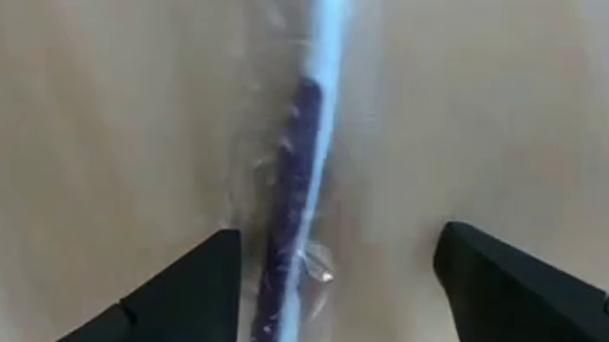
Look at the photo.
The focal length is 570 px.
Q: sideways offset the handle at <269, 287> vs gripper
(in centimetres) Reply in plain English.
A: 1.7 cm left, roughly.
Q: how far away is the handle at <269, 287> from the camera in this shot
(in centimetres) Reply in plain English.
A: Estimated at 11.5 cm.
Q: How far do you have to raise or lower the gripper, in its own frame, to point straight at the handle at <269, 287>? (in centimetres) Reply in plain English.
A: Target offset 0.9 cm down.
